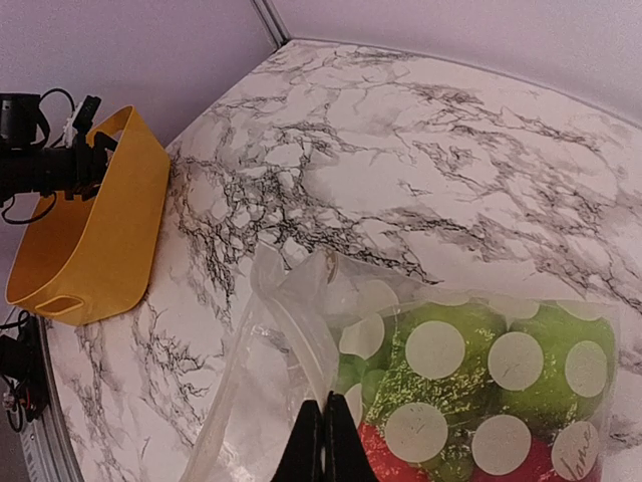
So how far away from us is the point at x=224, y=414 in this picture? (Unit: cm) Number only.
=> 27.0
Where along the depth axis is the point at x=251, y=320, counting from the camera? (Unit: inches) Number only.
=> 12.0
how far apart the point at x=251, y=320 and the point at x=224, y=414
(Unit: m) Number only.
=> 0.089
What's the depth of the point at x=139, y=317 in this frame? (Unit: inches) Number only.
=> 14.4
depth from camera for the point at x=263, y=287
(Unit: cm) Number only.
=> 31.5
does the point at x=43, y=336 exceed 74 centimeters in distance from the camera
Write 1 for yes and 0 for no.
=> 0
